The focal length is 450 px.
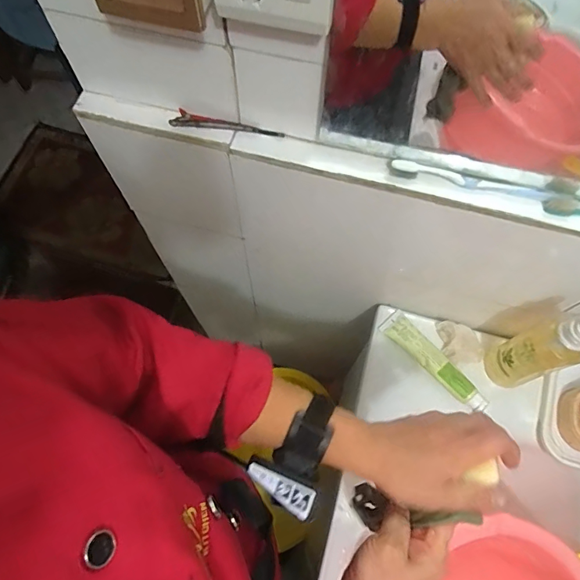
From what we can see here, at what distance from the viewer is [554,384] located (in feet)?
2.22

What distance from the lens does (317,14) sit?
12.45 inches

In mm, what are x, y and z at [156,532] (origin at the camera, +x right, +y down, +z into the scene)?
(-74, 134, 247)

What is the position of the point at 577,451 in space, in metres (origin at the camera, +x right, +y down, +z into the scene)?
(0.412, 0.232, 0.639)

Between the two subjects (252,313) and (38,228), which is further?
(38,228)

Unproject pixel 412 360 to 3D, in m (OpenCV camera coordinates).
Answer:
(0.188, 0.108, 0.684)

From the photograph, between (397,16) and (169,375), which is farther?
(397,16)

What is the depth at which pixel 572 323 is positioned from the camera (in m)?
0.51

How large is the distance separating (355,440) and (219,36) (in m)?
0.36

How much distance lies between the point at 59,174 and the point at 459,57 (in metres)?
1.56

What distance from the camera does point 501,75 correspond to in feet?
1.85

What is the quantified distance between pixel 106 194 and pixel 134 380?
1.59 metres

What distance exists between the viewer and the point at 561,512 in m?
0.65

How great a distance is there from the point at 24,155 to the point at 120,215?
16.13 inches

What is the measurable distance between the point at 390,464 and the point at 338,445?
44 mm

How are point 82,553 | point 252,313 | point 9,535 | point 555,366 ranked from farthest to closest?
point 252,313, point 555,366, point 82,553, point 9,535

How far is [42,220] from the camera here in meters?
1.76

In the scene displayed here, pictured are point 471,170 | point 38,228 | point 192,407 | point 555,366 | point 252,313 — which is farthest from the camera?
point 38,228

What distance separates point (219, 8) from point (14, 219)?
1753 millimetres

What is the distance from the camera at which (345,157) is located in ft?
1.53

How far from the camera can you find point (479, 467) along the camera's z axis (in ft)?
1.22

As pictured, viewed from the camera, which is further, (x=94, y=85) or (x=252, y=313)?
(x=252, y=313)

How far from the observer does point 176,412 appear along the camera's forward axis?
35.4 centimetres
